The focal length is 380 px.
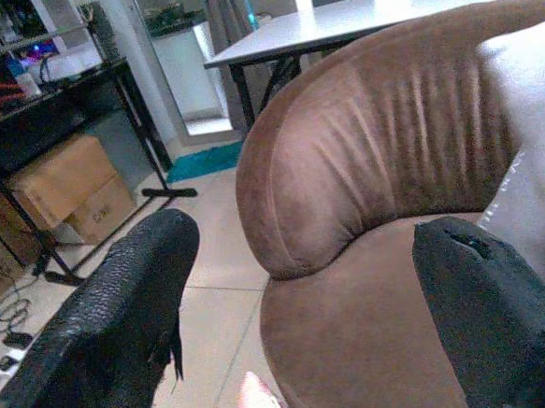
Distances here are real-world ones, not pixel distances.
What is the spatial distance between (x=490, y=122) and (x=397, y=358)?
46.1 centimetres

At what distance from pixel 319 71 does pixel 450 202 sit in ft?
1.242

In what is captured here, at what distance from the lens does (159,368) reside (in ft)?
0.252

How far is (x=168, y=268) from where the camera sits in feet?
0.264

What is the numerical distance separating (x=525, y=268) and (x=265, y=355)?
64.1 centimetres

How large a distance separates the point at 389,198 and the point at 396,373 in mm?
372

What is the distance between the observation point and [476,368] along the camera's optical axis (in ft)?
0.241

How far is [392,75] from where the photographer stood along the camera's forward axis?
745 millimetres

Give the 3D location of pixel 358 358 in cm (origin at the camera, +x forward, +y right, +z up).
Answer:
(55.8, 12.7, -22.7)

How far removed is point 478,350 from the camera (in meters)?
0.073

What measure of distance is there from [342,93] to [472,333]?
0.725 metres

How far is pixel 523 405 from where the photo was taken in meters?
0.064

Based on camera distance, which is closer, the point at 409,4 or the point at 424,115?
the point at 424,115

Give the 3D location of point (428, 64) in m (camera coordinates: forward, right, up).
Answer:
(0.725, 0.300, 0.267)

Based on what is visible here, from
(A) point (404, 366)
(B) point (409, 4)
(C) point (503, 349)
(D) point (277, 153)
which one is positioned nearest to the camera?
(C) point (503, 349)

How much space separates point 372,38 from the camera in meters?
0.781

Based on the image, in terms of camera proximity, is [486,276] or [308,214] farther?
[308,214]

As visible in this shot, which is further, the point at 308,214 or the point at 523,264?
the point at 308,214

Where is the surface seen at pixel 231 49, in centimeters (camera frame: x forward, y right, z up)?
(112.8, -12.1, 45.9)

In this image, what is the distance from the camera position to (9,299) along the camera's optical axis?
160.2cm

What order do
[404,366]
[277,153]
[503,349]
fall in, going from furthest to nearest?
1. [277,153]
2. [404,366]
3. [503,349]

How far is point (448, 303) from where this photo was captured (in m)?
0.083

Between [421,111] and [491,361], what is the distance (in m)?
0.740
